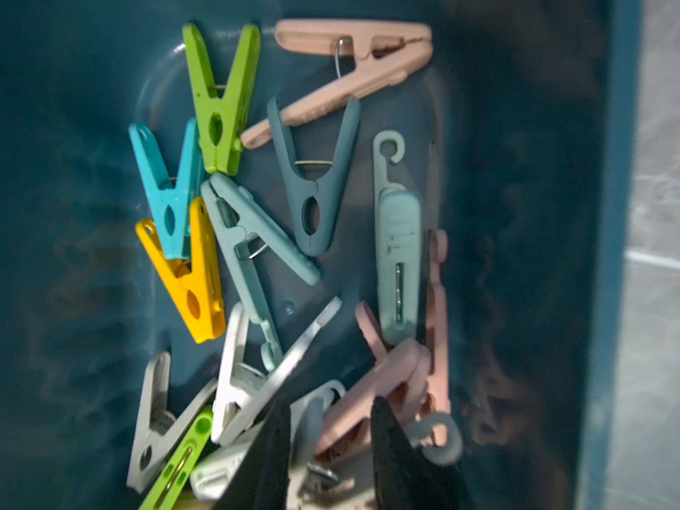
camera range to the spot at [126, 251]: 12 cm.
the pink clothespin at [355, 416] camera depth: 10 cm.
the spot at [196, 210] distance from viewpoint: 12 cm.
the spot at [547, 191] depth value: 7 cm.
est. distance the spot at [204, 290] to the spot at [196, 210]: 3 cm.
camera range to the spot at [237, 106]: 11 cm.
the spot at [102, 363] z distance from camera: 12 cm.
